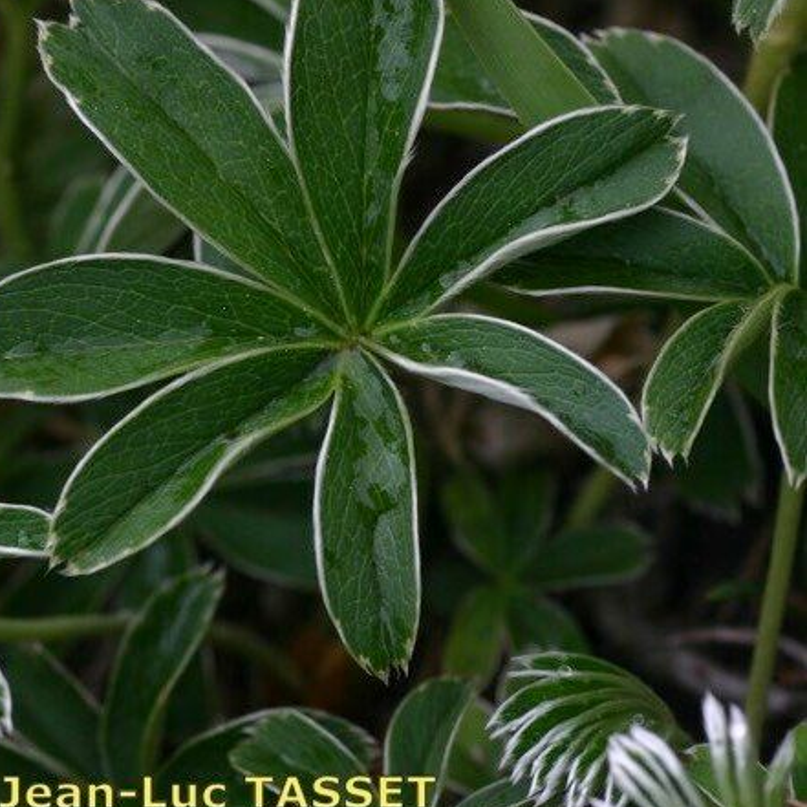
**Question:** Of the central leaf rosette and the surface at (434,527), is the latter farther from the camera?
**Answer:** Yes.

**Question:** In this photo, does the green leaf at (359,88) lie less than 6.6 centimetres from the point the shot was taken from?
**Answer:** No.

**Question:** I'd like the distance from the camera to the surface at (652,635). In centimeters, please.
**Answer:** 18.2 centimetres.

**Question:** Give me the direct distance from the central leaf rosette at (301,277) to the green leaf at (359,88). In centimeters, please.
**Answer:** 1.2 centimetres.

